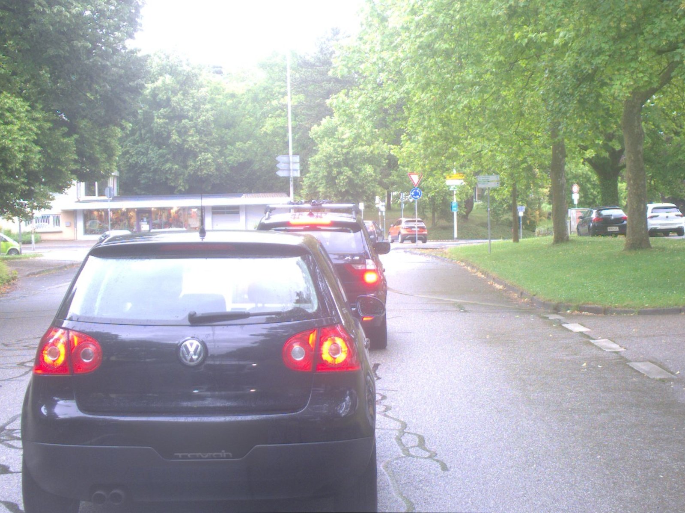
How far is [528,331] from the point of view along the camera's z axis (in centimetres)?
2005

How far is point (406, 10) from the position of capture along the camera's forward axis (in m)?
40.5

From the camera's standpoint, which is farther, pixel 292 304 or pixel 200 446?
pixel 292 304

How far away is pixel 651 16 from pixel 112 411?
17.6 meters

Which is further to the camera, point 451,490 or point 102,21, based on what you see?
point 102,21

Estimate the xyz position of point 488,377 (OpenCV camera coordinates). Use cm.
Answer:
(143, 118, 1434)

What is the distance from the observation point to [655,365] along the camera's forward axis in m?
15.4

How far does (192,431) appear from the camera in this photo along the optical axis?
6530 mm

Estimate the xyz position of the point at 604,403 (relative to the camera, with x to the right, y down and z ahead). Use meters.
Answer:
(2.24, 1.25, 12.56)

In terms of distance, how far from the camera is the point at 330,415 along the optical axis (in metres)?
6.63

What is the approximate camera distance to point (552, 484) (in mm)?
8771

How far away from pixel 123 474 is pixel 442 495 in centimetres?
236

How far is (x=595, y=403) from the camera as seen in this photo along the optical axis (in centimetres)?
1233

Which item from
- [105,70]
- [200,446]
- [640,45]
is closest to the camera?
[200,446]

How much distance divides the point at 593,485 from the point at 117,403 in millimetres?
3333

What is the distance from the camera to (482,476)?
8912mm

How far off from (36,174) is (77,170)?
5.33 ft

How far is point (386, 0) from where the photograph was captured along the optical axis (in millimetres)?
40995

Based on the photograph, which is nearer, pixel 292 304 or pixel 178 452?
pixel 178 452

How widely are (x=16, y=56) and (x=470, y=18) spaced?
36.6 feet

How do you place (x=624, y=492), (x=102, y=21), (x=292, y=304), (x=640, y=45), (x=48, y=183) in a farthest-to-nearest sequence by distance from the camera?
(x=48, y=183)
(x=102, y=21)
(x=640, y=45)
(x=624, y=492)
(x=292, y=304)

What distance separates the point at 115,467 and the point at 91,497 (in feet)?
0.74

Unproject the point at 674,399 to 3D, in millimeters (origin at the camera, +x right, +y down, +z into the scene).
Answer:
(2882, 1236, 12739)
